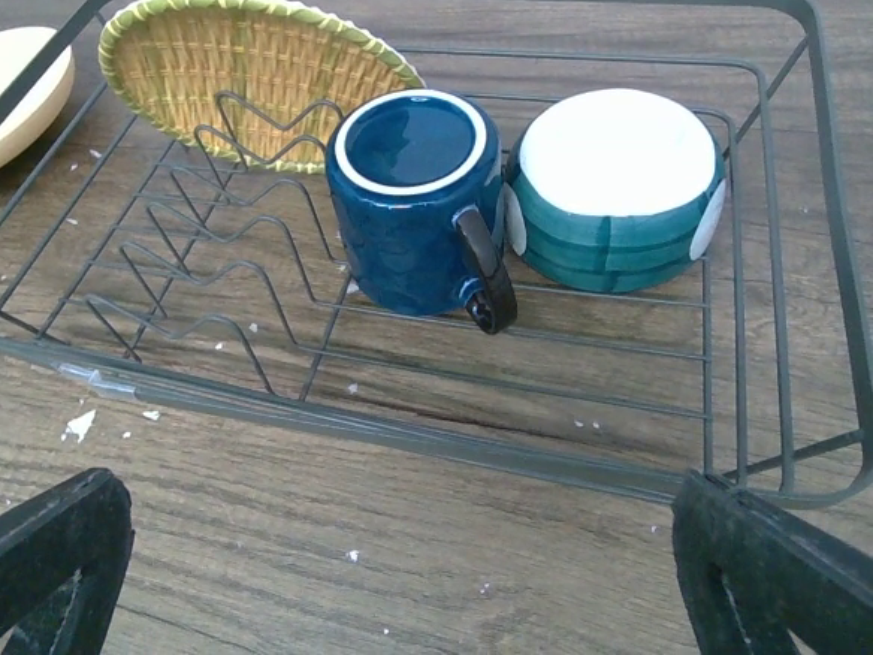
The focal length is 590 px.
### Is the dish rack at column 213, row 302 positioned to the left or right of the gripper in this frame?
left

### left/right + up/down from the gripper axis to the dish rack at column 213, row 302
left: 11.7 centimetres; down: 8.8 centimetres

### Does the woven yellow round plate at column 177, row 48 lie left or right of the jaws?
left

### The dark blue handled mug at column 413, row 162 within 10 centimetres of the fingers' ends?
no

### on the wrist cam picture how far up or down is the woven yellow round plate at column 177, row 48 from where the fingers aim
up: 6.1 centimetres

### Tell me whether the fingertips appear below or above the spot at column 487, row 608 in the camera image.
above

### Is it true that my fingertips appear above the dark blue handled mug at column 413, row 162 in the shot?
no

